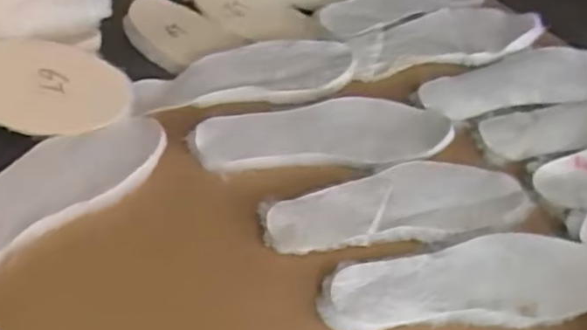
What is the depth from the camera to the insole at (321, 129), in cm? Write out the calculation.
Opposite edges: (188, 137), (454, 131)
True span across the line of sight ≈ 29.2 cm
Span in the image = sqrt((454 - 188)^2 + (137 - 131)^2) = 266 px
Focal length ≈ 640 px
Distance = focal length * true span / span in the image = 640 * 29.2 / 266 = 70.3 cm
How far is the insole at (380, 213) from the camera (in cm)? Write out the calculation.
Opposite edges: (259, 216), (527, 193)
True span across the line of sight ≈ 27.7 cm
Span in the image = sqrt((527 - 259)^2 + (216 - 193)^2) = 269 px
Distance = focal length * true span / span in the image = 640 * 27.7 / 269 = 65.9 cm
